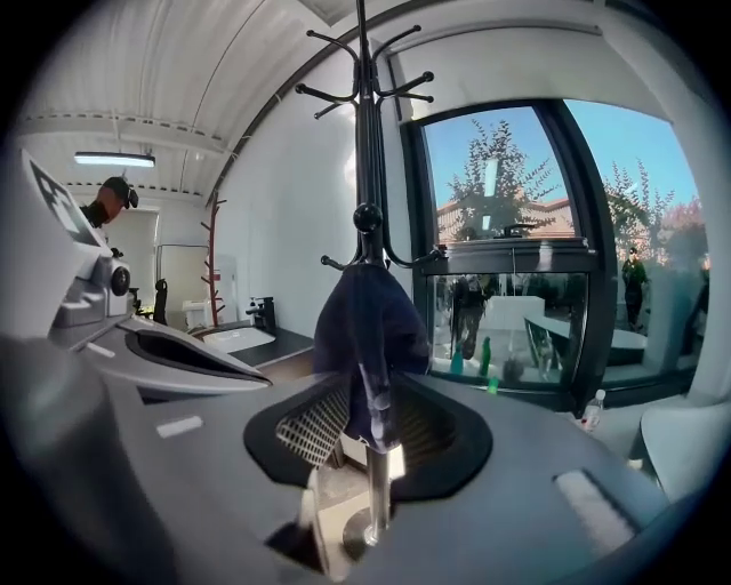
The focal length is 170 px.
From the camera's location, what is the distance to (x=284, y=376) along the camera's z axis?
524 millimetres

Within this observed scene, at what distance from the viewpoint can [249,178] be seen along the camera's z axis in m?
1.161

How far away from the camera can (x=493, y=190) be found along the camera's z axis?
0.569m

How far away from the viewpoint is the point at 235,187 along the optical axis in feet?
4.570

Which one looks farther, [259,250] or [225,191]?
[225,191]

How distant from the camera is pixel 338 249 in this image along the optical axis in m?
0.621

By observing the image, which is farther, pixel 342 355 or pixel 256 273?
pixel 256 273

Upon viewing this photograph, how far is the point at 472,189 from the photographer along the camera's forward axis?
615 mm

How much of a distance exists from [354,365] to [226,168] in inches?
120.88

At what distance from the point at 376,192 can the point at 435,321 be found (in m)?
0.717

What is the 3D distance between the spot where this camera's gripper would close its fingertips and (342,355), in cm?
2.9

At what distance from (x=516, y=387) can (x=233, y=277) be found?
215.9 centimetres

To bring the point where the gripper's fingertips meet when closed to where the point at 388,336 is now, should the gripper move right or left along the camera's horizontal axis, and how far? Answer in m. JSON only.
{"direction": "right", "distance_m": 0.022}

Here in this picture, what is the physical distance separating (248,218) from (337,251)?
1.043 meters

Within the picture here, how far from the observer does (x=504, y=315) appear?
2.069 feet

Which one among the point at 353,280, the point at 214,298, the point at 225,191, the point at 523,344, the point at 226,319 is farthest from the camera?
the point at 225,191

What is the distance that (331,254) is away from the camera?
640mm

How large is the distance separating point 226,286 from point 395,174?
1.641 metres

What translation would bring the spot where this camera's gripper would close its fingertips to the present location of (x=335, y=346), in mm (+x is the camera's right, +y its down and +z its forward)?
(-20, -7, 26)

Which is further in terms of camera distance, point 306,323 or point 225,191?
point 225,191

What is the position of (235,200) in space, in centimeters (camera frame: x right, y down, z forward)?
(-132.3, -88.9, 135.2)

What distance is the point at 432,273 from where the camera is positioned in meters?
0.719

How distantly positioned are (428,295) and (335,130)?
0.879 metres

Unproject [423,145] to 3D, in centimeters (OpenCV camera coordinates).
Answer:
(25.9, -68.9, 66.2)

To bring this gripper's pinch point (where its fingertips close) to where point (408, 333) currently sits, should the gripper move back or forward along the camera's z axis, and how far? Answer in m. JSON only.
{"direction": "forward", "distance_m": 0.024}

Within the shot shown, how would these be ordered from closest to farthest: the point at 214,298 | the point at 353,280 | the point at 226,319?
1. the point at 353,280
2. the point at 214,298
3. the point at 226,319

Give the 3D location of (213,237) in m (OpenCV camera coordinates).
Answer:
(-1.121, -0.379, 0.962)
